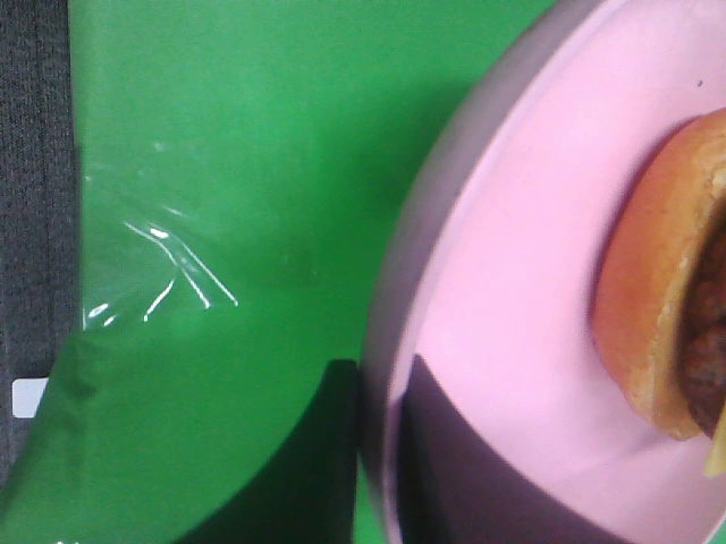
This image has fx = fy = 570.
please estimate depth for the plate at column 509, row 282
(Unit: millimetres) 133
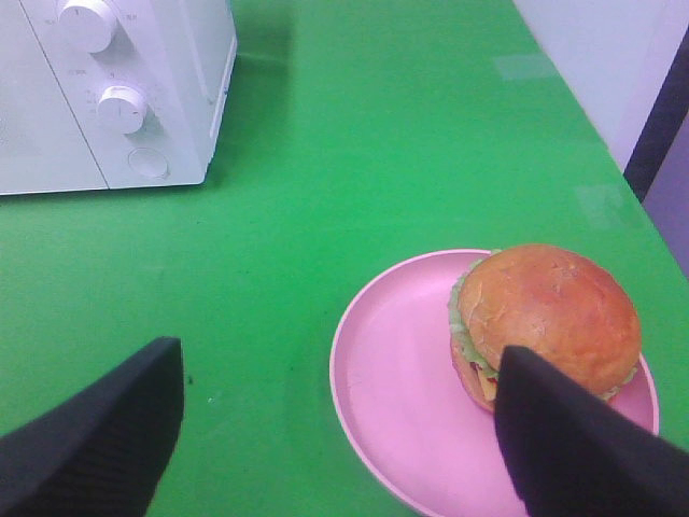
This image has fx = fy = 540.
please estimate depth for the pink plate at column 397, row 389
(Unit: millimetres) 386
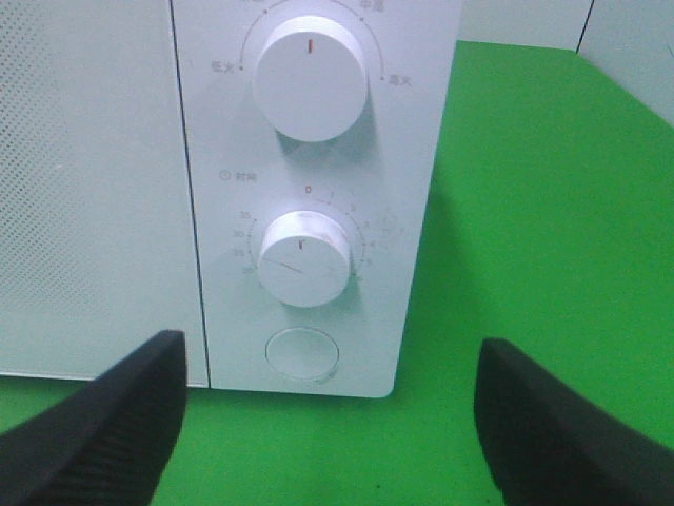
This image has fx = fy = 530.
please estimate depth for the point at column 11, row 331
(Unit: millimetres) 244
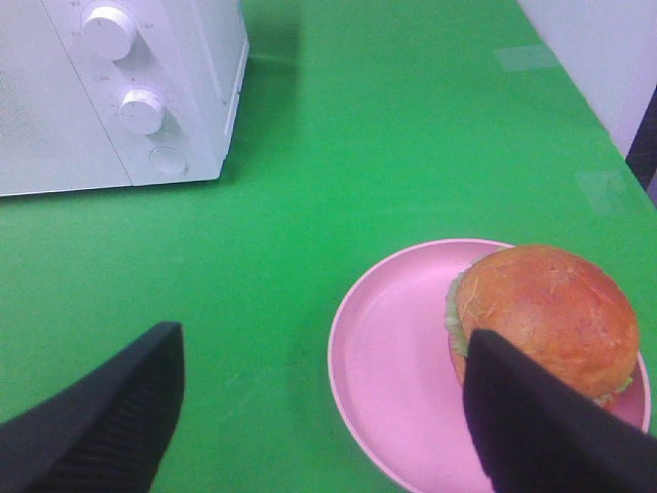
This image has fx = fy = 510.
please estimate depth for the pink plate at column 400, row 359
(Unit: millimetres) 383
